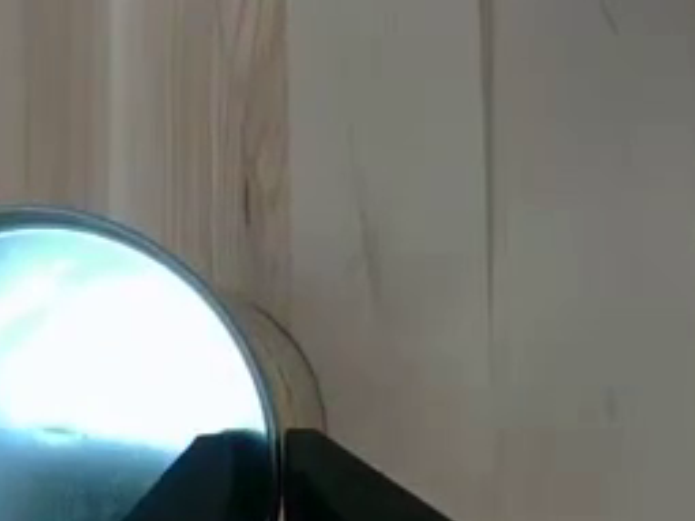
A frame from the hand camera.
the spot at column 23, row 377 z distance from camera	10.9 cm
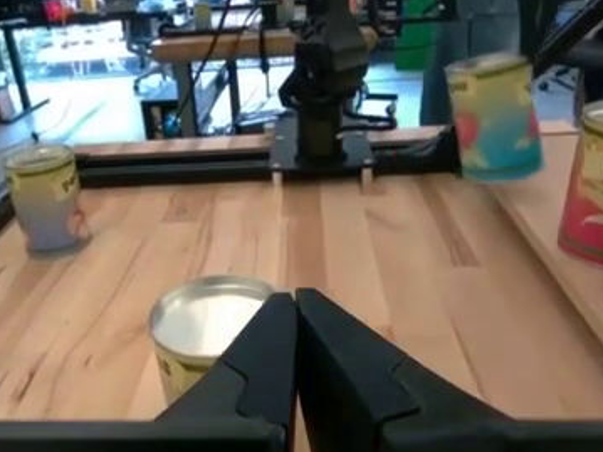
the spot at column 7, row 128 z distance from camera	382.6 cm
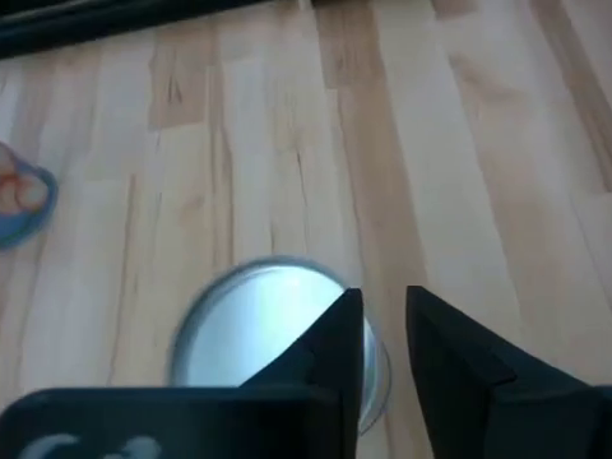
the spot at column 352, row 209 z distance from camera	24.8 cm
